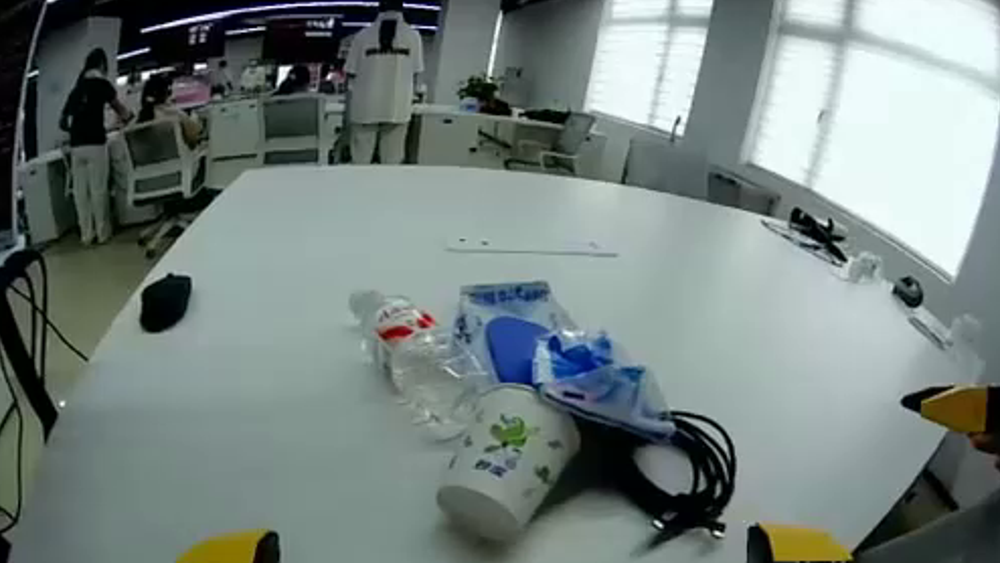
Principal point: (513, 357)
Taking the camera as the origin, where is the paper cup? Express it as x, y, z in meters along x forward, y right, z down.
(0.231, -0.006, 0.063)
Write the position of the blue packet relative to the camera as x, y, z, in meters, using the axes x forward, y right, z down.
(0.348, 0.023, 0.006)
